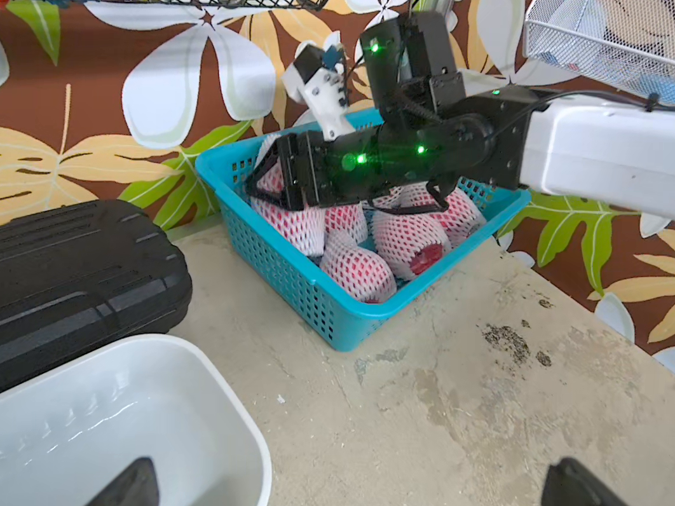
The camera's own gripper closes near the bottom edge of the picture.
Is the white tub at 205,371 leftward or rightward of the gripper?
left
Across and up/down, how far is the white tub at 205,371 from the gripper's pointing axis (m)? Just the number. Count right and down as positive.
(-0.109, 0.133)
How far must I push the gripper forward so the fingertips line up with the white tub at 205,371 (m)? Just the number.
0.178
